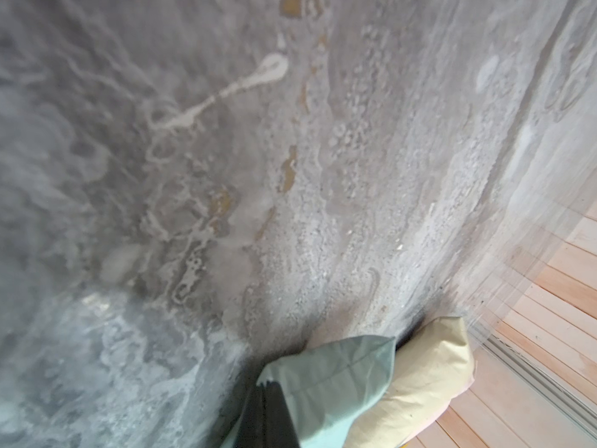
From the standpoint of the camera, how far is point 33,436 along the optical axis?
0.067 m

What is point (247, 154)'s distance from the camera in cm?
6.5

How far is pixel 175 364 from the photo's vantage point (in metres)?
0.088

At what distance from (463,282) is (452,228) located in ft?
0.381

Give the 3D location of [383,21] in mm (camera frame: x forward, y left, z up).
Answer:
(70, -19, 43)

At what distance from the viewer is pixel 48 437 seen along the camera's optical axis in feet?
0.231

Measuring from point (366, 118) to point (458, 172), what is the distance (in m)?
0.076

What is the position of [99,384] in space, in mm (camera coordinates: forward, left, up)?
(72, 56, -42)

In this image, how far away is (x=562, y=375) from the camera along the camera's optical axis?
74.5 cm

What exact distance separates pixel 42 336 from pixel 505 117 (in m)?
0.177

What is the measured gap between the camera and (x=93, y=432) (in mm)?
80

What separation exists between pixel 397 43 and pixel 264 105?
3.9cm

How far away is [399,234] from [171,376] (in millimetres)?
107

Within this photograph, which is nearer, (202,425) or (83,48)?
(83,48)

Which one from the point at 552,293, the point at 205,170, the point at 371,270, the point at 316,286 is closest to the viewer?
the point at 205,170

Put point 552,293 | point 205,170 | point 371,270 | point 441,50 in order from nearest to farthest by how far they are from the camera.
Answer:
point 205,170, point 441,50, point 371,270, point 552,293

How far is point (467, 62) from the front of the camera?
0.321 feet

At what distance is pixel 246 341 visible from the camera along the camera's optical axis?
0.106m

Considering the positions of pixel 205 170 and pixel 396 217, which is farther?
pixel 396 217

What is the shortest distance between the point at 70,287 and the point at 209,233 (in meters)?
0.031

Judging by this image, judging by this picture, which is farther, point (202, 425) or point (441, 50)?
point (202, 425)

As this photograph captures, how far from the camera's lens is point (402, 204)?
122mm

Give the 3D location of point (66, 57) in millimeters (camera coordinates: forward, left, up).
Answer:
(38, 34, 23)
